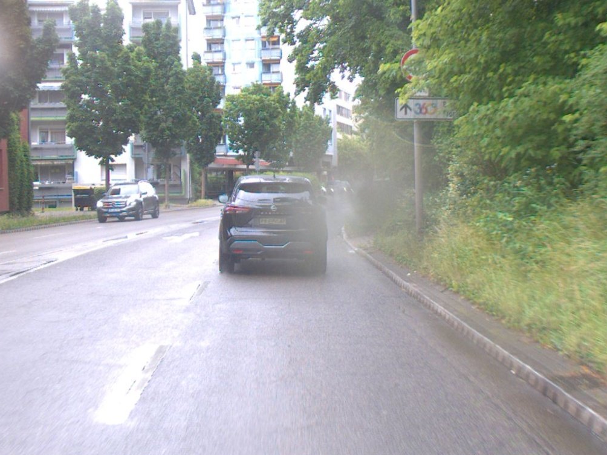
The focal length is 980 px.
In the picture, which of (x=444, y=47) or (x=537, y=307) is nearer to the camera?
(x=537, y=307)

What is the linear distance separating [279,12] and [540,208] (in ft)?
54.1

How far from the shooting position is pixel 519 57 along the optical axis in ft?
45.6

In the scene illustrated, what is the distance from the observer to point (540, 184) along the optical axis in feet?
45.8

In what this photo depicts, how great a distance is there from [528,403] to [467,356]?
1.95 m

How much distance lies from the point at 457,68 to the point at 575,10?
1806 mm

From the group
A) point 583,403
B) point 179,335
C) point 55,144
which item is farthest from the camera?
point 55,144

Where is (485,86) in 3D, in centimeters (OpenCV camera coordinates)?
(271, -200, 1441)

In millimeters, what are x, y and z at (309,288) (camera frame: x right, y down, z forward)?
(87, 886, 15016)

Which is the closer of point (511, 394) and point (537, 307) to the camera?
point (511, 394)

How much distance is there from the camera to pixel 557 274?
1003cm

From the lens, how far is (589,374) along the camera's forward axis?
7341 millimetres

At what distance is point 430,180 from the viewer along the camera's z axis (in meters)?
28.4

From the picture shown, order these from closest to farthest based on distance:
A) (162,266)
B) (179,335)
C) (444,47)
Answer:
(179,335), (444,47), (162,266)

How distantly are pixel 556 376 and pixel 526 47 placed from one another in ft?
24.1

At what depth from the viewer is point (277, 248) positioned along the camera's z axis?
610 inches

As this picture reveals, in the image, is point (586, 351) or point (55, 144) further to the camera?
point (55, 144)

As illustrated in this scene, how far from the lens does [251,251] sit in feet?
50.6

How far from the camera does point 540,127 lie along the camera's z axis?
1342cm

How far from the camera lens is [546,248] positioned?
36.8ft

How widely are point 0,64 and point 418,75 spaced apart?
21.2 metres

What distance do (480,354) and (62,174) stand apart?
2651 inches

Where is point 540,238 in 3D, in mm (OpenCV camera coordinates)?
(2727, 123, 11241)
